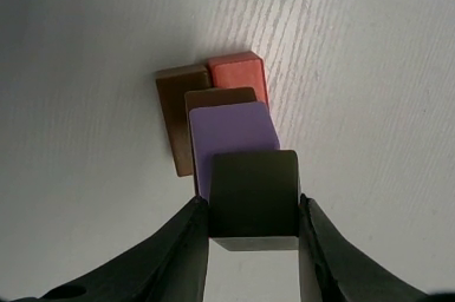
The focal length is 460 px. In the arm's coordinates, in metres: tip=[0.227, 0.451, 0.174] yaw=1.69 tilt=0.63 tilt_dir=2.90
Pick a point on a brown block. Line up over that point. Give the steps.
Brown block: pixel (175, 81)
Spot straight below the gripper: (254, 205)
Offset right in the picture: about -0.019 m
Offset up in the picture: about 0.021 m
Picture right, in the arm's axes = (cos(yaw), sin(yaw)) = (cos(1.69), sin(1.69)) = (-0.119, 0.993)
Picture up, in the arm's axes = (-sin(yaw), cos(yaw)) = (-0.993, -0.119)
Move = offset right * picture right + offset up * picture up = -0.019 * (-0.119, 0.993) + 0.021 * (-0.993, -0.119) = (-0.019, -0.021) m
Target = tip + move = (0.227, 0.451) + (-0.019, -0.021) = (0.208, 0.430) m
Distance to move = sqrt((-0.019)^2 + (-0.021)^2) = 0.028 m
Lined up before moving (within 0.02 m)? 0.028 >= 0.02, so no
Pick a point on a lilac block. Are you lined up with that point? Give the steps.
Lilac block: pixel (231, 129)
Spot straight below the gripper: (254, 205)
Offset right in the picture: about -0.003 m
Offset up in the picture: about 0.018 m
Picture right, in the arm's axes = (cos(yaw), sin(yaw)) = (cos(1.69), sin(1.69)) = (-0.119, 0.993)
Picture up, in the arm's axes = (-sin(yaw), cos(yaw)) = (-0.993, -0.119)
Move = offset right * picture right + offset up * picture up = -0.003 * (-0.119, 0.993) + 0.018 * (-0.993, -0.119) = (-0.018, -0.005) m
Target = tip + move = (0.227, 0.451) + (-0.018, -0.005) = (0.209, 0.446) m
Distance to move = sqrt((-0.018)^2 + (-0.005)^2) = 0.019 m
Lined up (within 0.02 m)? 0.019 < 0.02, so yes
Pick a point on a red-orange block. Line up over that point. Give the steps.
Red-orange block: pixel (241, 70)
Spot straight below the gripper: (254, 205)
Offset right in the picture: about 0.018 m (measured in the arm's xy plane; from this camera angle, the point appears left of the landing spot)
Offset up in the picture: about 0.027 m
Picture right, in the arm's axes = (cos(yaw), sin(yaw)) = (cos(1.69), sin(1.69)) = (-0.119, 0.993)
Picture up, in the arm's axes = (-sin(yaw), cos(yaw)) = (-0.993, -0.119)
Move = offset right * picture right + offset up * picture up = 0.018 * (-0.119, 0.993) + 0.027 * (-0.993, -0.119) = (-0.029, 0.015) m
Target = tip + move = (0.227, 0.451) + (-0.029, 0.015) = (0.198, 0.466) m
Distance to move = sqrt((-0.029)^2 + 0.015^2) = 0.033 m
Lined up before moving (within 0.02 m)? 0.033 >= 0.02, so no
